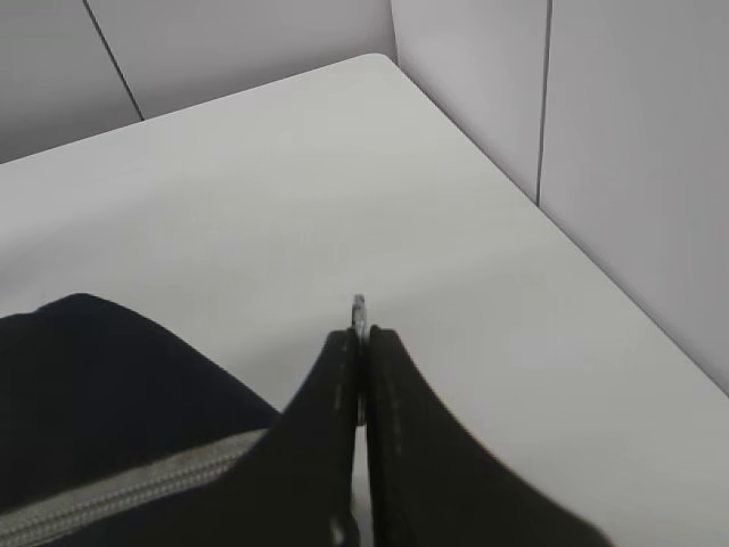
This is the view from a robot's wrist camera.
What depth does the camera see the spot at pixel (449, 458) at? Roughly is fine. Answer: 0.07m
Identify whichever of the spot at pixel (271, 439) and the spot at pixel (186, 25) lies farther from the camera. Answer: The spot at pixel (186, 25)
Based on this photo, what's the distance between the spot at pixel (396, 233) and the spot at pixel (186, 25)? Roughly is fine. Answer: 0.45m
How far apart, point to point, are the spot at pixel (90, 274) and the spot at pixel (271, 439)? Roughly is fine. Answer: 0.51m
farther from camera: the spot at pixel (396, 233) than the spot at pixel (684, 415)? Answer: Yep
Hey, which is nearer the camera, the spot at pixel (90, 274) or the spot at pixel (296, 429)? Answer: The spot at pixel (296, 429)
